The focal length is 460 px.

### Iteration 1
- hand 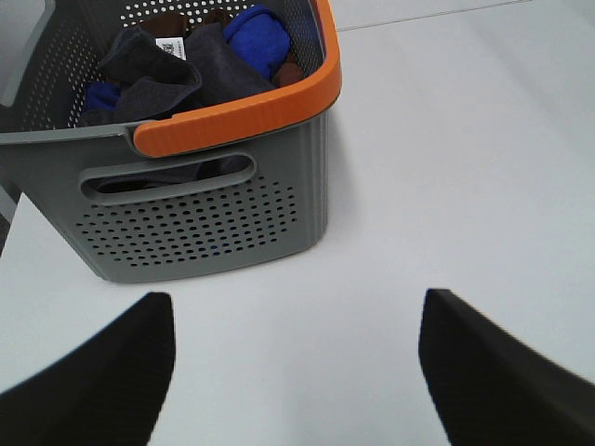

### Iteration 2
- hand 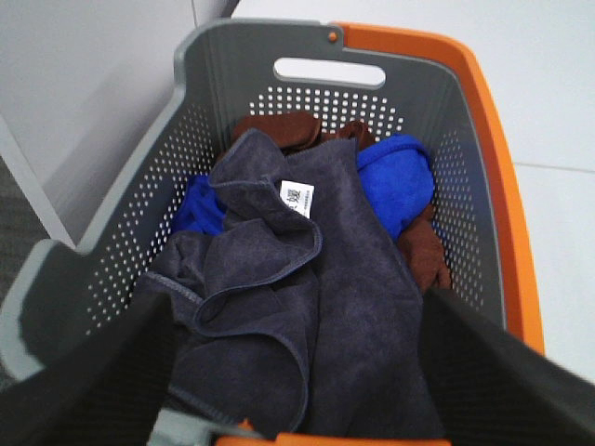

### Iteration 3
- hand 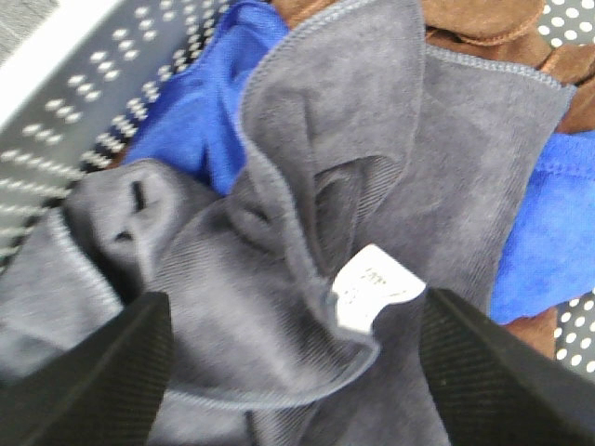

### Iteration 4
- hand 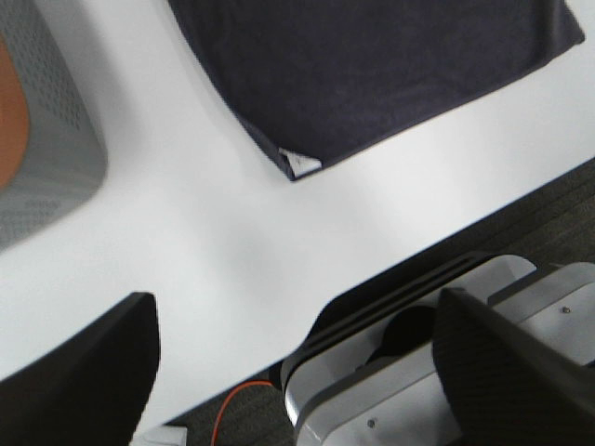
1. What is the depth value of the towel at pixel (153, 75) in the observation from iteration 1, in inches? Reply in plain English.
Looks like 17.3 inches.
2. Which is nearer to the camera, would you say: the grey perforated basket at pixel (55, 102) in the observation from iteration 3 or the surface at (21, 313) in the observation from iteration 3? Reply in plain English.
Going with the grey perforated basket at pixel (55, 102) in the observation from iteration 3.
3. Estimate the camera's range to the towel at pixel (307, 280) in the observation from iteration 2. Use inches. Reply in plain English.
That's 13.7 inches.
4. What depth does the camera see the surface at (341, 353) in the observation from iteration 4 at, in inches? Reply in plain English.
30.2 inches or so.
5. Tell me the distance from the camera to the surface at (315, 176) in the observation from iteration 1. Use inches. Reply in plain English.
The camera is 14.4 inches from the surface at (315, 176) in the observation from iteration 1.
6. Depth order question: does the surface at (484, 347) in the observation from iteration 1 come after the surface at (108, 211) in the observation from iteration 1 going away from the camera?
nope
